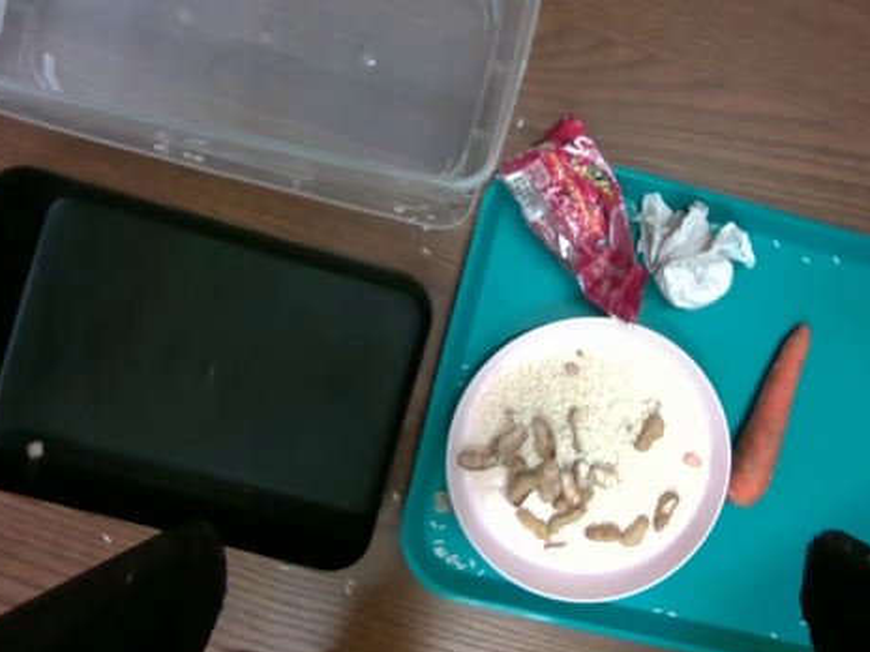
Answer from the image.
<question>Should you shift left or right to be lined up with the carrot seen at x=758, y=452? Use a full sentence.</question>
<answer>Measured against the claw, the carrot seen at x=758, y=452 lies right.</answer>
<question>Figure out the three-component gripper-frame offset to the plate seen at x=599, y=572. [millimeters] Use a full sentence.</question>
<answer>Expressed in the hand's own frame, the displacement to the plate seen at x=599, y=572 is 56 mm to the right, 247 mm down and 226 mm forward.</answer>
<question>From the tips of the fingers, how far forward along the approach axis is the black tray seen at x=169, y=345 (millimeters)? Use a full sentence.</question>
<answer>Projected onto the approach axis, the distance from the fingertips to the black tray seen at x=169, y=345 comes to 281 mm.</answer>
<question>tool tip to the red wrapper seen at x=561, y=184, distance please
[millimeters] Use a full sentence.</question>
<answer>The straight-line distance between the gripper tips and the red wrapper seen at x=561, y=184 is 319 mm.</answer>
<question>How far ahead of the fingertips, along the approach axis, is the carrot seen at x=758, y=452 (millimeters)? Use a full sentence.</question>
<answer>The fingertips would draw level with the carrot seen at x=758, y=452 after a forward move of 254 mm.</answer>
<question>Please say if the black tray seen at x=169, y=345 is on the left or right of the tool. Use a full sentence.</question>
<answer>From the hand's current position, the black tray seen at x=169, y=345 is to the left.</answer>
